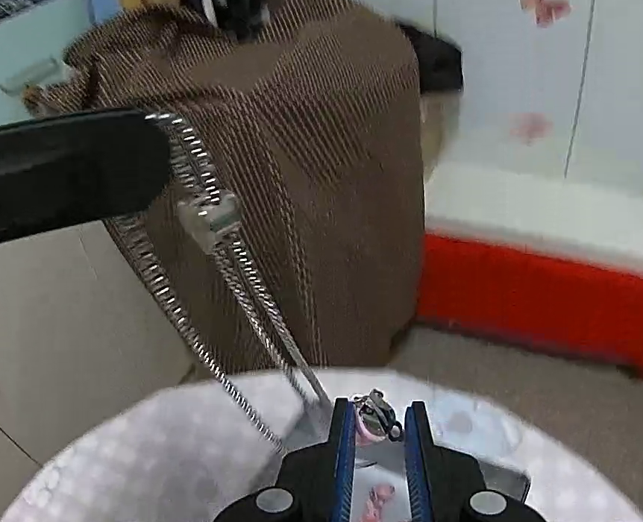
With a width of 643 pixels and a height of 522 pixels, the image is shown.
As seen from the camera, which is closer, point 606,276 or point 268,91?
point 268,91

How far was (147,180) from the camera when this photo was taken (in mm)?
80

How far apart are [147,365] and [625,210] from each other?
1.285 metres

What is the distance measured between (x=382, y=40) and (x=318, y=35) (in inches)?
6.02

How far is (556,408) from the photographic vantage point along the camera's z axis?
1.025 m

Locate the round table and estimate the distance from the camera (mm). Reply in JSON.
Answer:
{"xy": [94, 485], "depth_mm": 315}

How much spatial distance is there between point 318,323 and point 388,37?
55.7 cm

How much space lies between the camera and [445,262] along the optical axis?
1089 mm

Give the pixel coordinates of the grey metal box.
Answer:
(497, 477)

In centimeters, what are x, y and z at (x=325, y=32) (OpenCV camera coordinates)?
(-0.2, -39.2, 72.1)

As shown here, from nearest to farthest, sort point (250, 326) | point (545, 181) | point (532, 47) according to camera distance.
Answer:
1. point (250, 326)
2. point (532, 47)
3. point (545, 181)

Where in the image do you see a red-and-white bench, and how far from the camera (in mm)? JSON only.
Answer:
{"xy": [548, 262], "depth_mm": 962}

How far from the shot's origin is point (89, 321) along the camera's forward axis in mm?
891

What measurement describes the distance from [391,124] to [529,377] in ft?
2.519

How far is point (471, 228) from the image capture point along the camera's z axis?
1.050 metres

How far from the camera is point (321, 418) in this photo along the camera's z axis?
0.891 feet

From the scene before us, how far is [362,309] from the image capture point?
0.891 m

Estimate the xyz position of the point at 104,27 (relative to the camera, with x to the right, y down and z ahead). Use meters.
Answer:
(-0.449, -0.475, 0.774)

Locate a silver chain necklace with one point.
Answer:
(222,262)

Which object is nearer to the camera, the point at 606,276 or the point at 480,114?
the point at 606,276

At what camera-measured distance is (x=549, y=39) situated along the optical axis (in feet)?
3.142

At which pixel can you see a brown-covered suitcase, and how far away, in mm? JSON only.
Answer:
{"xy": [265, 143], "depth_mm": 590}
